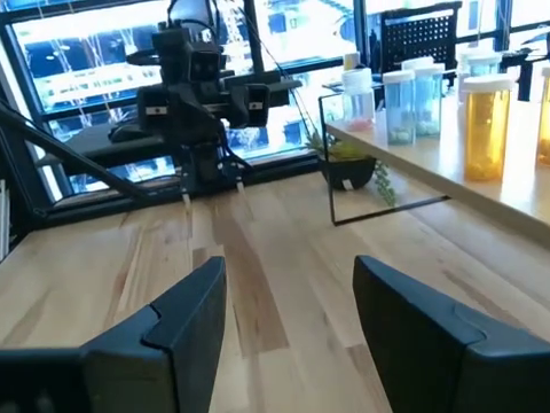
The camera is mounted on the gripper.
Can you see whether the spot at pixel x=86, y=96 or the spot at pixel x=434, y=40 is farther from the camera? Reply in plain English.

Of the pair the spot at pixel x=86, y=96 and the spot at pixel x=434, y=40, the one farther out is the spot at pixel x=86, y=96.

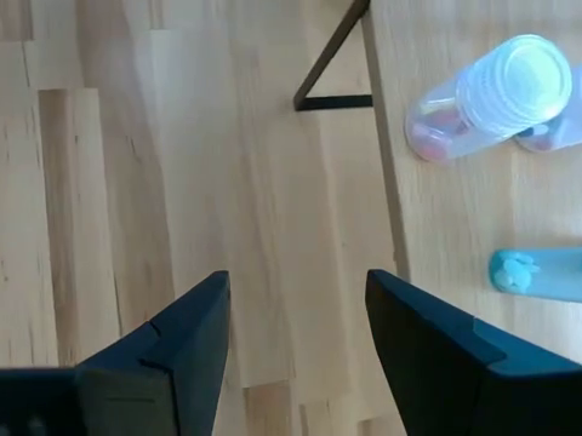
Can you see whether the spot at pixel x=473, y=30 or the spot at pixel x=192, y=115 is farther from the camera? Reply in plain English.

Of the pair the spot at pixel x=473, y=30 and the spot at pixel x=192, y=115, the one farther out is the spot at pixel x=192, y=115.

